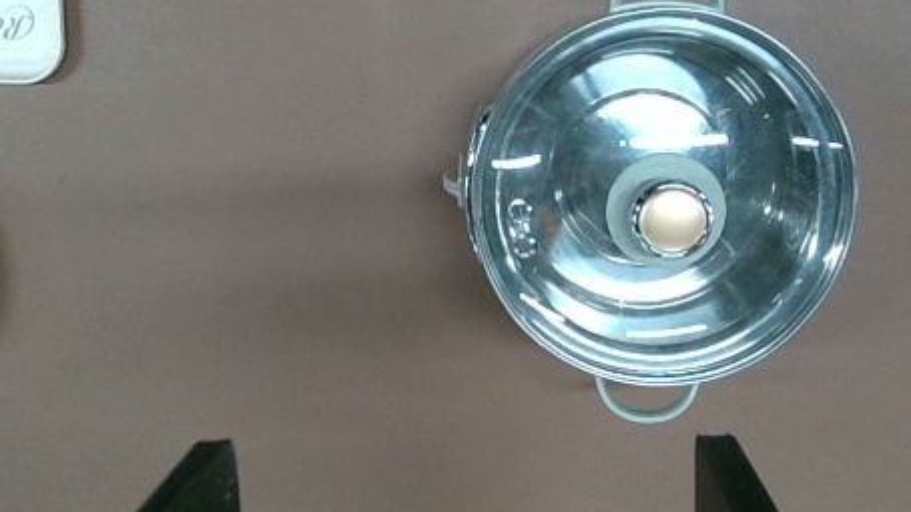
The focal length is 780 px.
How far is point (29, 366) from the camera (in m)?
0.664
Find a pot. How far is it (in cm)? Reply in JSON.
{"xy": [655, 185], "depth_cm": 44.3}
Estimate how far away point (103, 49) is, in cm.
62.5
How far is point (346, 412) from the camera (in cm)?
65.4
